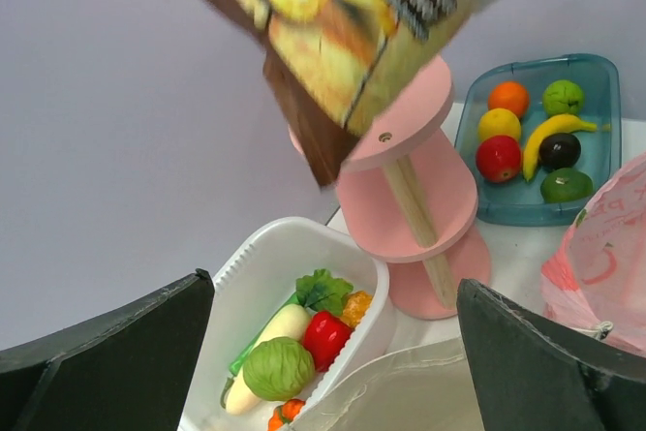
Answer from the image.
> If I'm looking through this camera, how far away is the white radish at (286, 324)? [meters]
About 0.678m from the camera.
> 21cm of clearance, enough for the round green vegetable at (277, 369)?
Yes.
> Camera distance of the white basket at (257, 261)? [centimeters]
71.8cm or so.
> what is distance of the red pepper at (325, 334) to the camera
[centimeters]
63.7cm, roughly.
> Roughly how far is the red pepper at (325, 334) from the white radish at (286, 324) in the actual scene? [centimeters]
Close to 7.8cm.
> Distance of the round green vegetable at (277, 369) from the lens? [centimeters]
57.0cm.
